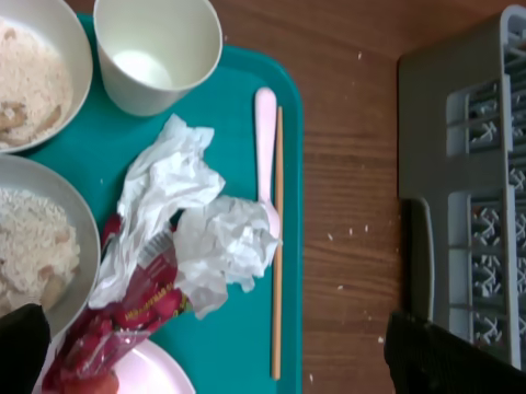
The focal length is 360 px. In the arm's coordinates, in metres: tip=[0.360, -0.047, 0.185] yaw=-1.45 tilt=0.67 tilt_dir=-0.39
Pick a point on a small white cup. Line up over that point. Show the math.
Small white cup: at (159, 34)
Where the gripper would land: (135, 273)
Offset right in the picture ≈ 0.012 m
Offset up in the picture ≈ 0.169 m
Picture right, in the arm's axes = (cos(yaw), sin(yaw)) = (cos(-1.45), sin(-1.45)) = (0.121, -0.993)
Picture up, in the arm's axes = (-sin(yaw), cos(yaw)) = (0.993, 0.121)
Move = offset right × picture right + offset up × picture up = 0.012 × (0.121, -0.993) + 0.169 × (0.993, 0.121) = (0.169, 0.009) m
New position = tip + move = (0.360, -0.047) + (0.169, 0.009) = (0.529, -0.038) m
Length of the move = √(0.169² + 0.009²) = 0.169 m
Lined up to begin with (within 0.02 m)? 0.169 ≥ 0.02, so no
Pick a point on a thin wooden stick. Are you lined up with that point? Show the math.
Thin wooden stick: at (276, 335)
Where the gripper would land: (135, 273)
Offset right in the picture ≈ 0.129 m
Offset up in the picture ≈ -0.060 m
Picture right, in the arm's axes = (cos(yaw), sin(yaw)) = (cos(-1.45), sin(-1.45)) = (0.121, -0.993)
Picture up, in the arm's axes = (-sin(yaw), cos(yaw)) = (0.993, 0.121)
Move = offset right × picture right + offset up × picture up = 0.129 × (0.121, -0.993) + (-0.060) × (0.993, 0.121) = (-0.044, -0.135) m
New position = tip + move = (0.360, -0.047) + (-0.044, -0.135) = (0.316, -0.182) m
Length of the move = √((-0.044)² + (-0.135)²) = 0.142 m
Lined up (within 0.02 m)? 0.142 ≥ 0.02, so no
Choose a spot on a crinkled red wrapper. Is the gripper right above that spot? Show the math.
Crinkled red wrapper: at (109, 329)
Where the gripper would land: (135, 273)
Offset right in the picture ≈ -0.014 m
Offset up in the picture ≈ -0.034 m
Picture right, in the arm's axes = (cos(yaw), sin(yaw)) = (cos(-1.45), sin(-1.45)) = (0.121, -0.993)
Picture up, in the arm's axes = (-sin(yaw), cos(yaw)) = (0.993, 0.121)
Move = offset right × picture right + offset up × picture up = -0.014 × (0.121, -0.993) + (-0.034) × (0.993, 0.121) = (-0.035, 0.010) m
New position = tip + move = (0.360, -0.047) + (-0.035, 0.010) = (0.325, -0.037) m
Length of the move = √((-0.035)² + 0.010²) = 0.036 m
Lined up (within 0.02 m)? 0.036 ≥ 0.02, so no
